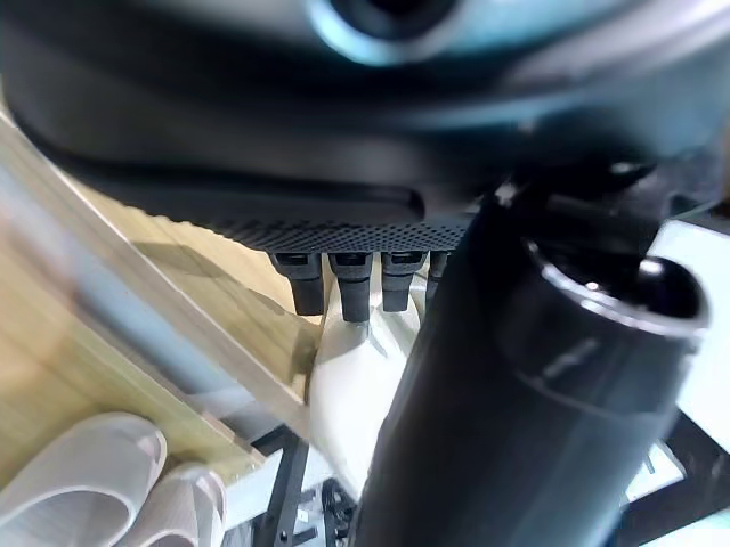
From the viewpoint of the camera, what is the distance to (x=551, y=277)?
5.4 cm

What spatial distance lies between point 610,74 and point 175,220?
0.078 m

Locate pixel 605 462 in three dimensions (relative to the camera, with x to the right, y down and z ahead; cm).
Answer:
(3.9, 3.0, 6.0)

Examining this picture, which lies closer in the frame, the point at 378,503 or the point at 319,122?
the point at 319,122

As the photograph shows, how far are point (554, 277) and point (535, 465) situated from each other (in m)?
0.033

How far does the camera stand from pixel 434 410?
0.068 meters

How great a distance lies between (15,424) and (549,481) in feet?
1.315

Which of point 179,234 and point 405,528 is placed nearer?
point 405,528

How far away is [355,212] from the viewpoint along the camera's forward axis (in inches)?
2.56

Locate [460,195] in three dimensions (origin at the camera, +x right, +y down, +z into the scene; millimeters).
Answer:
(14, -17, 62)

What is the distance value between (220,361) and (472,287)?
0.466ft

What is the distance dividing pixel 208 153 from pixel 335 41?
27 mm

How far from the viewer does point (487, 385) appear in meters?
0.061

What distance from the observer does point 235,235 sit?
78 millimetres

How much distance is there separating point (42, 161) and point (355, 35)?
0.532ft

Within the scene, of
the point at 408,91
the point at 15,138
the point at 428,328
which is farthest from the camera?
the point at 15,138

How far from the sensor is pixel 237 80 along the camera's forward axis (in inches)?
1.86

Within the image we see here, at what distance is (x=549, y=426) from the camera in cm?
5.9

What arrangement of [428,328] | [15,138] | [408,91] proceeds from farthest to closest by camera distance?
[15,138]
[428,328]
[408,91]

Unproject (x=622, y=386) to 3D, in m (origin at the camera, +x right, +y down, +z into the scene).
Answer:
(0.038, 0.016, 0.055)

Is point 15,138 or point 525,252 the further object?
point 15,138

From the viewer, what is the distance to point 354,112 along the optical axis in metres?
0.051

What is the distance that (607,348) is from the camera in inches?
2.07
